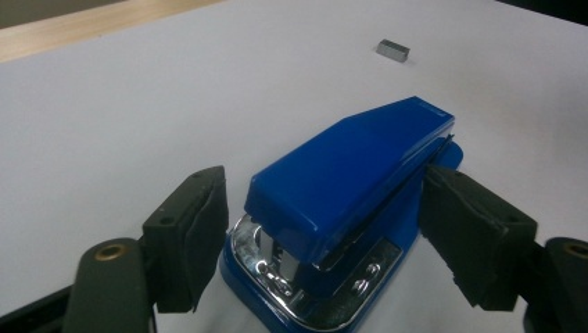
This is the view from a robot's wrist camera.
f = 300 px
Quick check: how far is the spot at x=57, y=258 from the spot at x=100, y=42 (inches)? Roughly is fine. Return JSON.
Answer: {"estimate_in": 7}
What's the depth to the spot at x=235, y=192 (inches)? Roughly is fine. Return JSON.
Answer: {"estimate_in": 6}
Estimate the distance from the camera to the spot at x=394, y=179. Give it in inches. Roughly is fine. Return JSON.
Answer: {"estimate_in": 3}
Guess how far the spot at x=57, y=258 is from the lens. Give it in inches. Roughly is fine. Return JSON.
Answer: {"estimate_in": 4}
